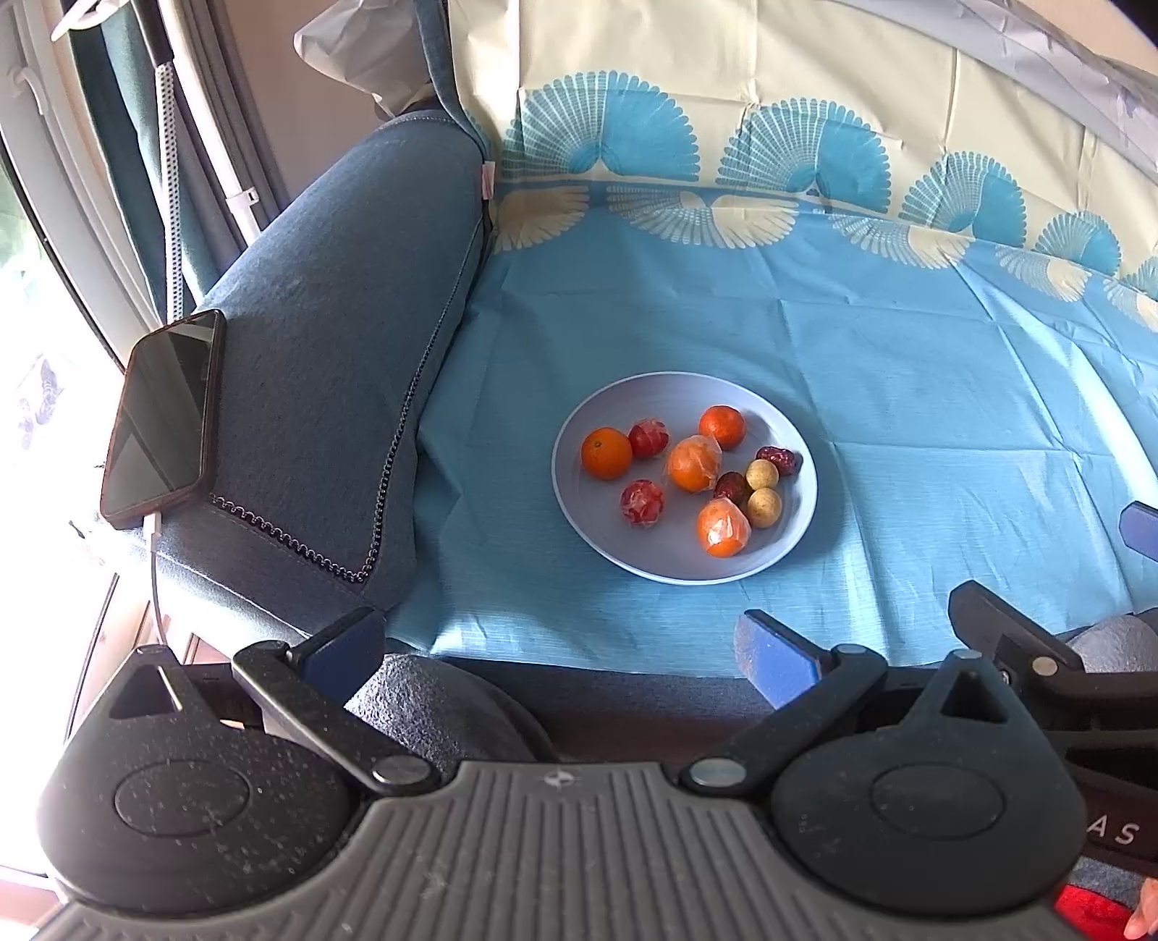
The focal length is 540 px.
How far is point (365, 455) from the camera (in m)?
0.34
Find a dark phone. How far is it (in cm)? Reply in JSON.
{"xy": [158, 462], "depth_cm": 22.7}
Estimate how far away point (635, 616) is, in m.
0.34
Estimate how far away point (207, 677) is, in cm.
8.2
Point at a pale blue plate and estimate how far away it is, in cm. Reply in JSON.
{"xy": [661, 554], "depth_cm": 35.5}
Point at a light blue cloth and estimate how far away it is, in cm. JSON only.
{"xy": [978, 420], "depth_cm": 41.6}
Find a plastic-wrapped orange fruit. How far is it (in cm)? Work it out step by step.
Pixel: (693, 462)
Edges: (688, 491), (699, 435)
Apparent size = sqrt((699 - 688)^2 + (491 - 435)^2) = 57 px
Actual size ≈ 4.1 cm
Distance = focal length * actual size / apparent size = 540 * 4.1 / 57 = 38.8 cm
